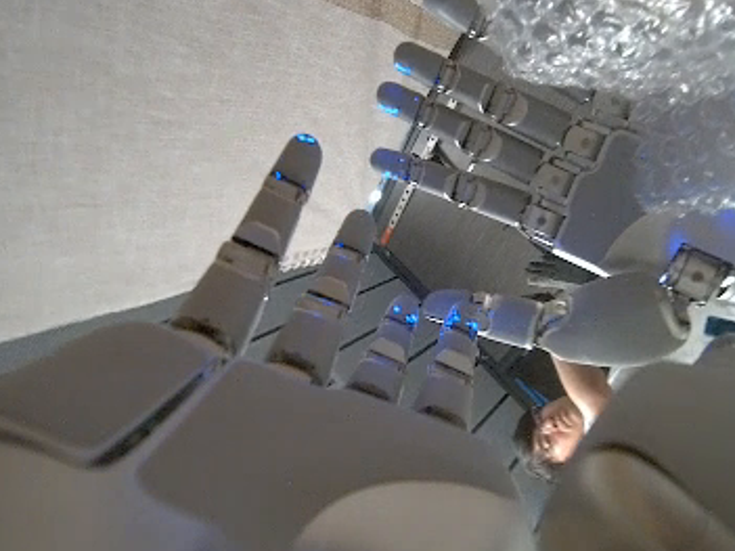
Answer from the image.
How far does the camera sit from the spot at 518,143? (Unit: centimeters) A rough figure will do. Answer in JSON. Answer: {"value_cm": 22}
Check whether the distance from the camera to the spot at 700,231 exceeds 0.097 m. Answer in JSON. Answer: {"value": true}
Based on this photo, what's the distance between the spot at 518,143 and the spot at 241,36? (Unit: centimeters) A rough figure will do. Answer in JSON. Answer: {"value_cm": 54}
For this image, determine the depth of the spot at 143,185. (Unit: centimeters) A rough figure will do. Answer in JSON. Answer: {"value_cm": 70}
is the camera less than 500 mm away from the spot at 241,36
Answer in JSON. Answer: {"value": false}
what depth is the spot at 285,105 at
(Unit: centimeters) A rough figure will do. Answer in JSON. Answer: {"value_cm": 77}
